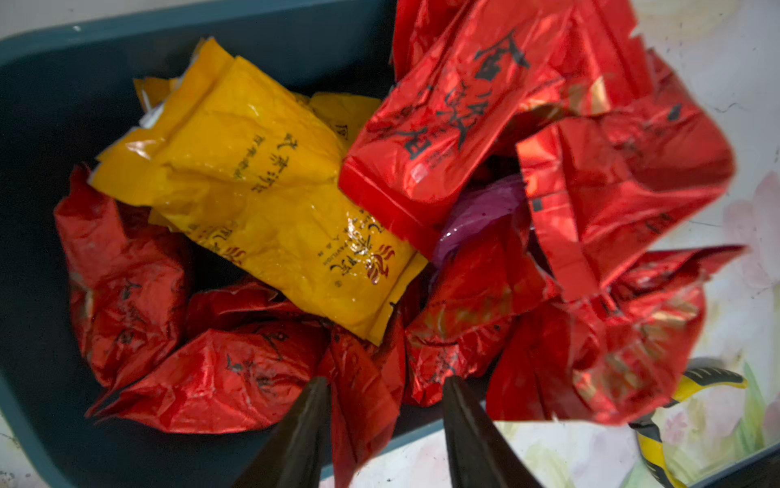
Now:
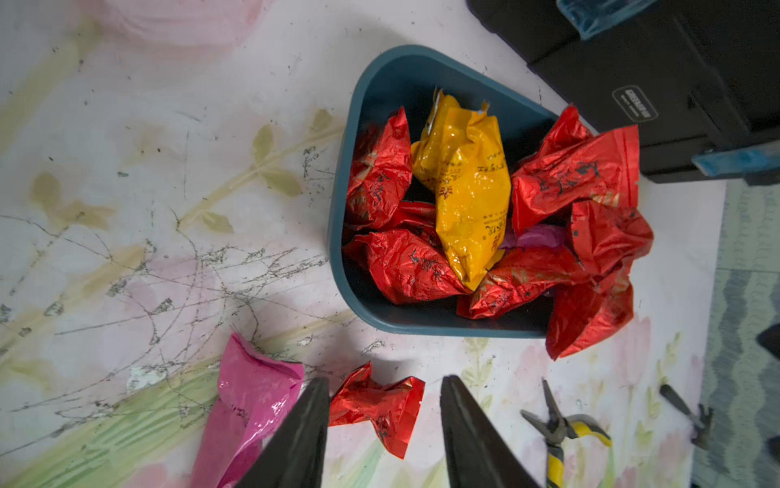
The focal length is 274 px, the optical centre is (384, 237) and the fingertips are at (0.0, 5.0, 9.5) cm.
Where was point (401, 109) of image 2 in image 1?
[73, 175]
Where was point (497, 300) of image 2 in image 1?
[438, 371]
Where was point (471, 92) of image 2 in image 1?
[187, 44]
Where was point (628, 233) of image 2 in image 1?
[664, 176]
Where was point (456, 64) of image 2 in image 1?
[95, 29]
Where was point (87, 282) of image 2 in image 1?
out of view
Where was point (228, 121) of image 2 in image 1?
out of view
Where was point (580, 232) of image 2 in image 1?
[548, 199]
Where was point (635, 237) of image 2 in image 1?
[681, 189]
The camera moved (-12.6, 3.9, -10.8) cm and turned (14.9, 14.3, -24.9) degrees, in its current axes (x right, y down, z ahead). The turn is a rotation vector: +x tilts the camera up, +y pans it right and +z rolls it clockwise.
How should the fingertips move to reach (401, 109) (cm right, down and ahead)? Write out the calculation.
In image 1: (73, 175)
Lens distortion: small
With the camera's turn undone = (73, 175) rotated by (-14.9, -14.3, 24.9) degrees = (-28, 63)
Shift in x = -28 - 401 = -429 px
Pixels from centre = -28 - 384 = -412 px
Depth = (focal length * move right - pixels from centre * move ahead) / shift = (274 * (-12.6) - (-412) * (-10.8)) / (-429) = (-3452.4 - 4449.6) / (-429) = -7902 / (-429) = 18.4 cm
Right of the camera: about 1.1 cm
Down from the camera: about -8.1 cm
Offset = (right, down, depth) - fingertips = (1.1, -8.1, 18.4) - (0.0, 5.0, 9.5) = (1.1, -13.1, 8.9) cm
Would closing now pinch that exact spot? no
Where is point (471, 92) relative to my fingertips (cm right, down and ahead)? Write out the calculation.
In image 1: (187, 44)
Lens distortion: small
With the camera's turn undone = (187, 44) rotated by (-14.9, -14.3, 24.9) degrees = (208, 37)
Shift in x = 208 - 471 = -263 px
Pixels from centre = 208 - 384 = -176 px
Depth = (focal length * move right - pixels from centre * move ahead) / shift = (274 * (-12.6) - (-176) * (-10.8)) / (-263) = (-3452.4 - 1900.8) / (-263) = -5353.2 / (-263) = 20.4 cm
Right of the camera: about 6.4 cm
Down from the camera: about -10.1 cm
Offset = (right, down, depth) - fingertips = (6.4, -10.1, 20.4) - (0.0, 5.0, 9.5) = (6.4, -15.1, 10.9) cm
Would closing now pinch that exact spot? no
